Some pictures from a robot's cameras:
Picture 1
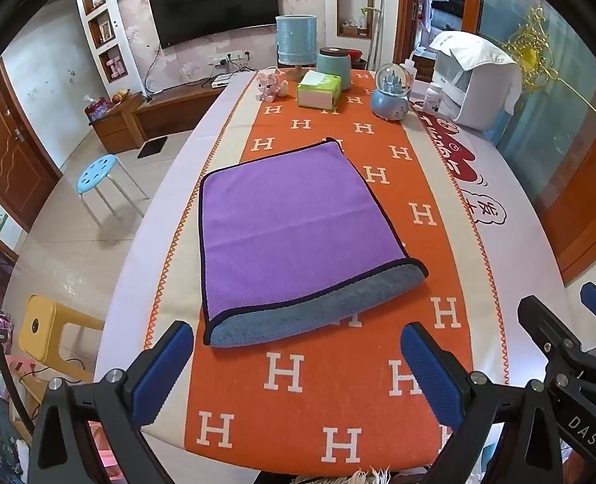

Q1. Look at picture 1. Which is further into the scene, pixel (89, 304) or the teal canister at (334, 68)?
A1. pixel (89, 304)

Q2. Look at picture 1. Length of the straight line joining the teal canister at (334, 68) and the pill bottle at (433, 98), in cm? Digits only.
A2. 30.6

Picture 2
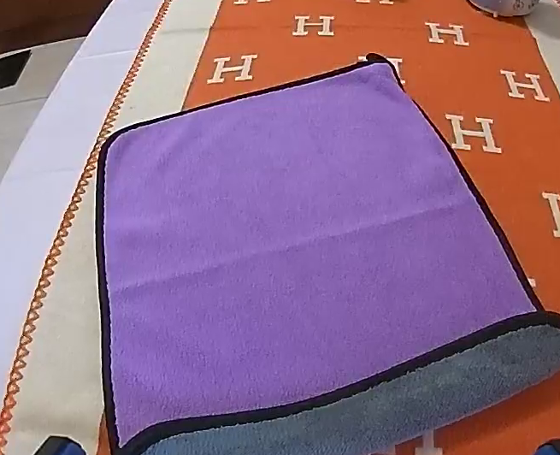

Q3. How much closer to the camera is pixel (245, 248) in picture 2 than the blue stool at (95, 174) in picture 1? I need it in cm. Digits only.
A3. 64.4

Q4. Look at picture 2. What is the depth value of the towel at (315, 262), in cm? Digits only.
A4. 36.4

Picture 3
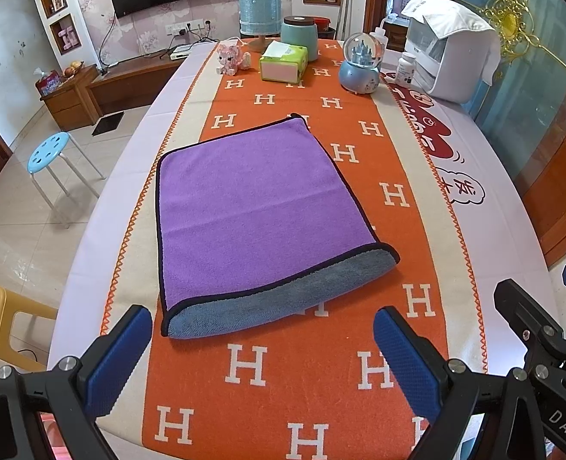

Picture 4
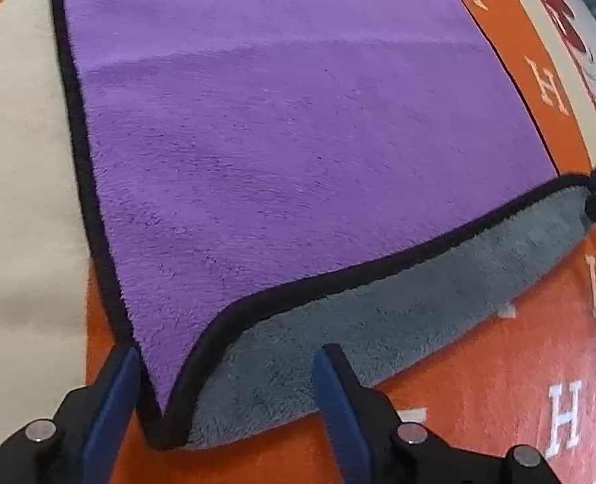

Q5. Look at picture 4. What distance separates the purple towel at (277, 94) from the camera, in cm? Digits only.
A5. 17.7

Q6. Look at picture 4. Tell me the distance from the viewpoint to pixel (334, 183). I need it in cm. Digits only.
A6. 17.4

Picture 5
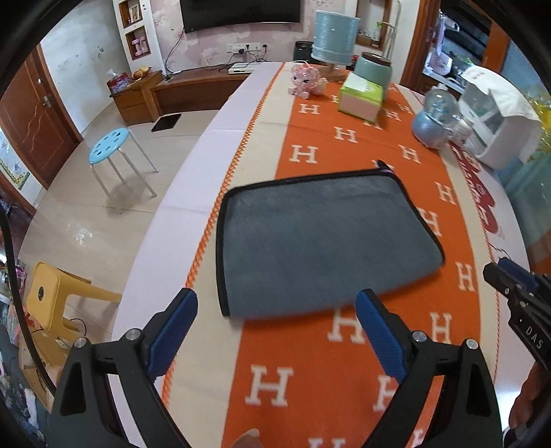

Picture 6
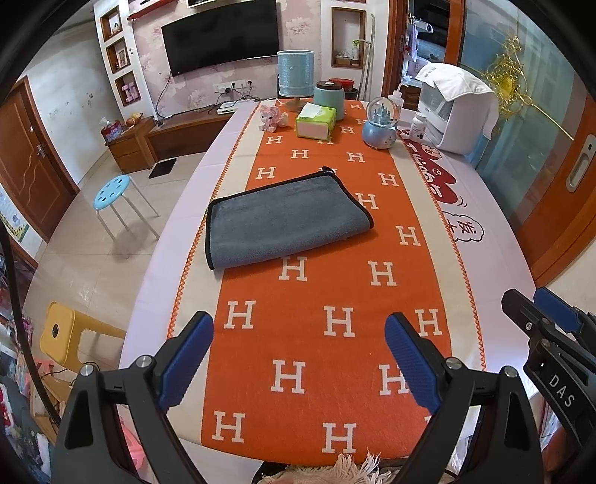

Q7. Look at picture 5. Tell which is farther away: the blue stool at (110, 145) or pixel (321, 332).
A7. blue stool at (110, 145)

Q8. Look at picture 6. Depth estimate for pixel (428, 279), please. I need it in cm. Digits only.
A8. 35.6

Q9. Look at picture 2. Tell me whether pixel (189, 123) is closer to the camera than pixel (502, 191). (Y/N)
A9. N

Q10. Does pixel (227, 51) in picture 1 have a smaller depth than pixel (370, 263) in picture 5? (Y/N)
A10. N

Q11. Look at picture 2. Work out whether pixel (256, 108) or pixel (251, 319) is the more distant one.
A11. pixel (256, 108)

